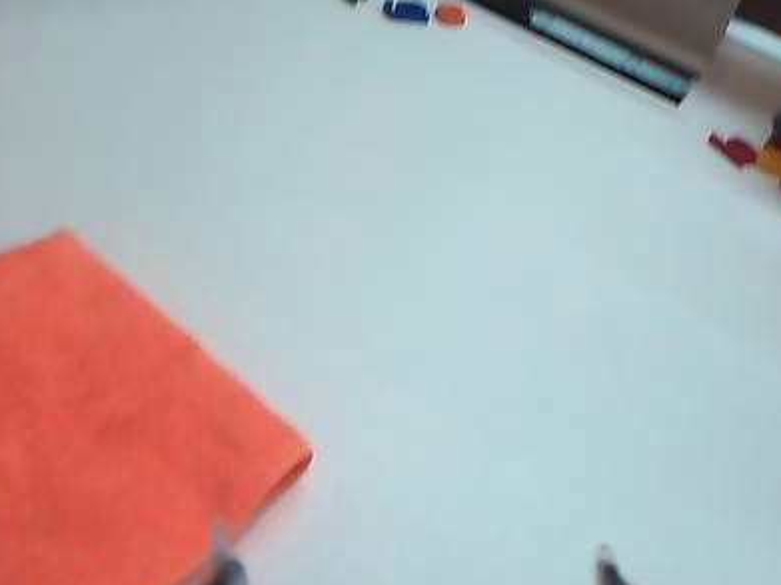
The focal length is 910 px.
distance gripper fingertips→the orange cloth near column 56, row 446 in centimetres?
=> 28
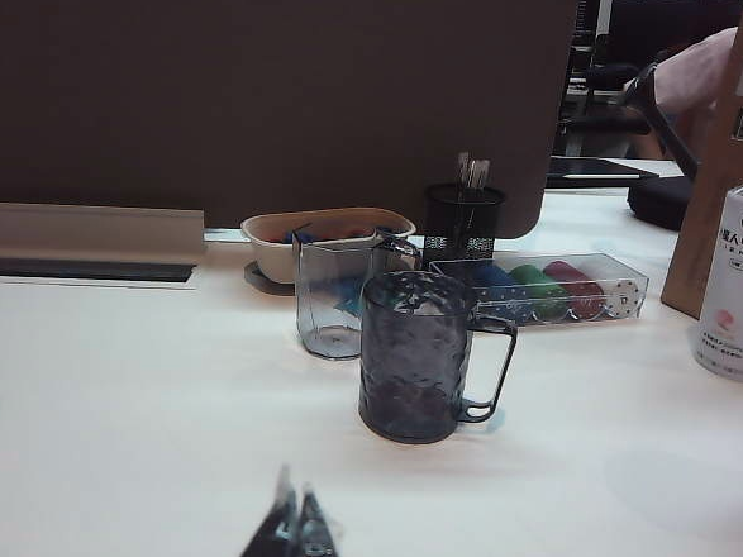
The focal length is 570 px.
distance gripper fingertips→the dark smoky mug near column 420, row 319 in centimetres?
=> 27
